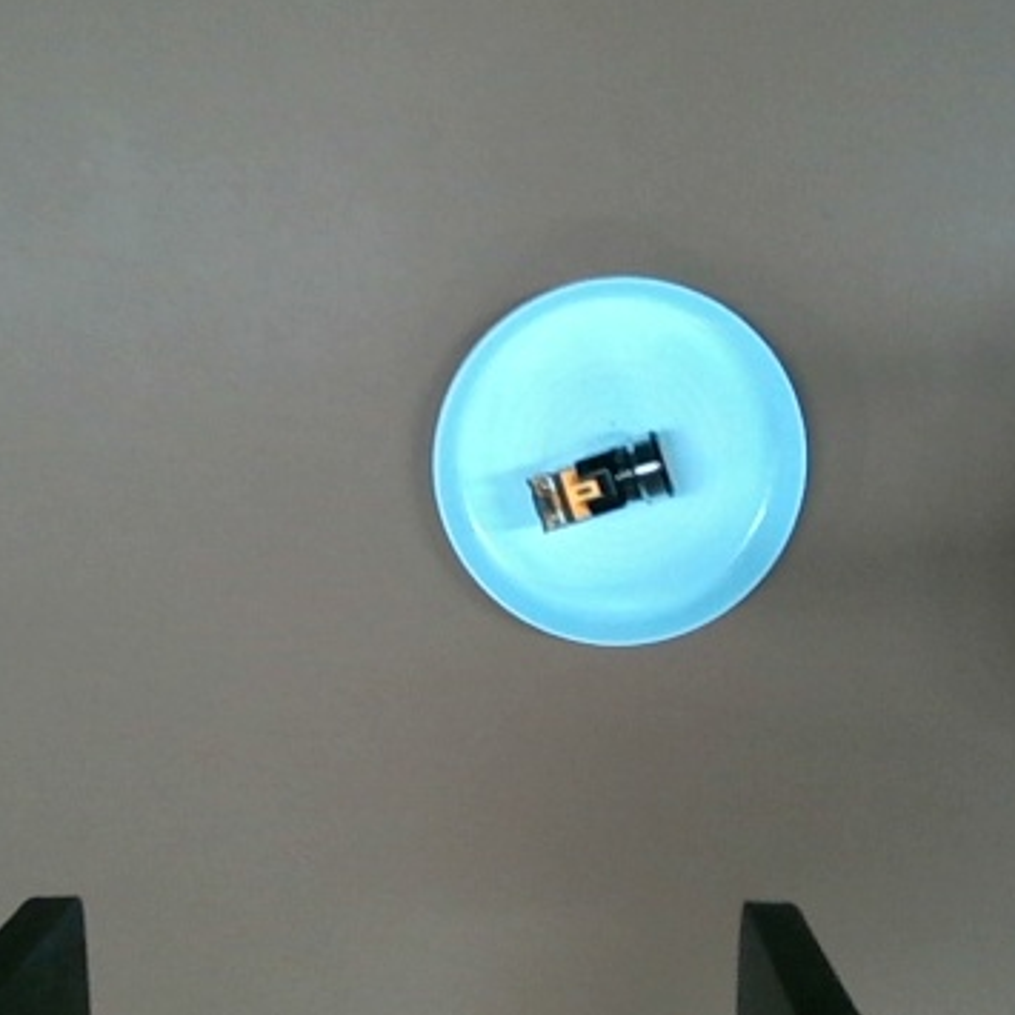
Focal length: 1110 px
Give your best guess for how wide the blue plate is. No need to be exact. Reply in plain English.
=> It's about 19 centimeters across.
